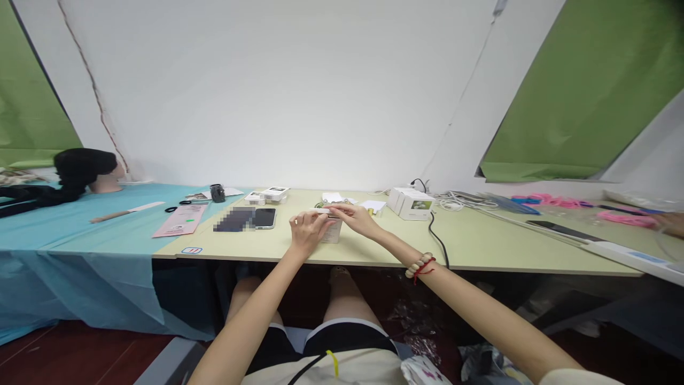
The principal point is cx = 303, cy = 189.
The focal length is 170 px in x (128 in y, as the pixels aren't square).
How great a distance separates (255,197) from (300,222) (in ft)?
1.153

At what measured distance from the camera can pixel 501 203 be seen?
0.730 metres

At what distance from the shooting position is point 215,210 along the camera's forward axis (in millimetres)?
568

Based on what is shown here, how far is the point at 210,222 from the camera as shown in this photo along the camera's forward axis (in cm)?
49.1

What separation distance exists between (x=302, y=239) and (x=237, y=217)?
266 mm

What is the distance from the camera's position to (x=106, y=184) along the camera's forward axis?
743 millimetres

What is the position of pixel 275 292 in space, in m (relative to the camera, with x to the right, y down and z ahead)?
(-0.047, 0.228, 0.279)

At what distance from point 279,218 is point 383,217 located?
0.352 m

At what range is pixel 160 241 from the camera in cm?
40.7

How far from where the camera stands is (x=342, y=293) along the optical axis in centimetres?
54.5

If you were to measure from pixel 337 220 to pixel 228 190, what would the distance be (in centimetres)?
60.3

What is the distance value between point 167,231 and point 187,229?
0.047m

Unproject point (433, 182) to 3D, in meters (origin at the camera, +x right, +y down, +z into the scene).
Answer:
(0.666, -0.046, 0.859)

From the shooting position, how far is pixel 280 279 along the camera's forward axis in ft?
0.973

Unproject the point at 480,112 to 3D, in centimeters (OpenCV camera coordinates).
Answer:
(74.9, -42.8, 70.8)

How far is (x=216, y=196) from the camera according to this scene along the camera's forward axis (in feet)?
2.148

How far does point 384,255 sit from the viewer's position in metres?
0.379
